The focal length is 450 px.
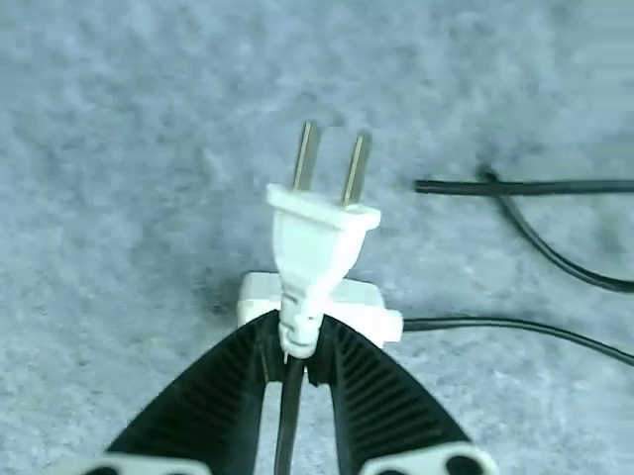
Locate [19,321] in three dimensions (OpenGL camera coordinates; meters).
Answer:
(-0.119, -0.032, -0.172)

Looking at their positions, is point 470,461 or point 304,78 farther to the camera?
point 304,78

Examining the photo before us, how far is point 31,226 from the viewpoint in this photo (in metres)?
0.154

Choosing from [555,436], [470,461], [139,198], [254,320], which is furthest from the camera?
[555,436]

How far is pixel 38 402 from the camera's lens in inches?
7.47

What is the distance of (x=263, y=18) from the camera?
0.411 ft

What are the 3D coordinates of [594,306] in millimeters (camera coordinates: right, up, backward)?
(97, -25, -164)

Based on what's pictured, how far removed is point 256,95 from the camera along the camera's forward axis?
0.134 meters

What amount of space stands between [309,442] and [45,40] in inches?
7.03

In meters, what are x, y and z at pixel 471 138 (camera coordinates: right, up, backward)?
(0.044, 0.031, -0.139)

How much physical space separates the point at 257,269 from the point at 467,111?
87 mm

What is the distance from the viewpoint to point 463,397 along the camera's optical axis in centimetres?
18.4

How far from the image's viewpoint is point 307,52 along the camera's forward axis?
0.129 meters

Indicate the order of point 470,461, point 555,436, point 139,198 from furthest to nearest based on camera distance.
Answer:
1. point 555,436
2. point 139,198
3. point 470,461

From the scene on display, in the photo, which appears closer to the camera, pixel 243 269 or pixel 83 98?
pixel 83 98

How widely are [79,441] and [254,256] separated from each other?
0.416 ft

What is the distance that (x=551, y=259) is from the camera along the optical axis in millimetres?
155

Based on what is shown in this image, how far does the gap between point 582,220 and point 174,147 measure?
13.6cm

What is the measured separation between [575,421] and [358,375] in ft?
0.459

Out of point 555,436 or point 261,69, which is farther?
point 555,436

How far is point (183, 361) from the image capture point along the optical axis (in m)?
0.179

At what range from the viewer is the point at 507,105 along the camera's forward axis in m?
0.135
